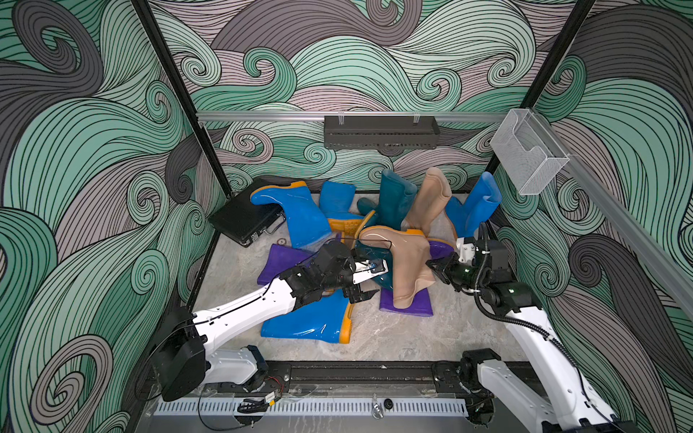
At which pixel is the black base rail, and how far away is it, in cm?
(367, 375), 76.5 cm
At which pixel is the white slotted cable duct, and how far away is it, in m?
(209, 407), 0.709 m
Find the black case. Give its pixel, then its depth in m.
(245, 221), 1.081 m
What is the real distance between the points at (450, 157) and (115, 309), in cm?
124.7
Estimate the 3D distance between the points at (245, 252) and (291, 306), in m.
0.567
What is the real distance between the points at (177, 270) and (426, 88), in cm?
106.6
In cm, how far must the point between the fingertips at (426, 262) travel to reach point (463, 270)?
13.3
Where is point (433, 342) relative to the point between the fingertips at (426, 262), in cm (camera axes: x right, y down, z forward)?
3.4, 25.9, 4.2
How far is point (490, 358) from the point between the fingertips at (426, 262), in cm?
27.4
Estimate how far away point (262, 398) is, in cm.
72.4
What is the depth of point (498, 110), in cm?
97.2
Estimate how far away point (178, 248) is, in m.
0.914
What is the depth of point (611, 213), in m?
0.634
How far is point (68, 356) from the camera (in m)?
0.542
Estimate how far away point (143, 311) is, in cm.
75.0
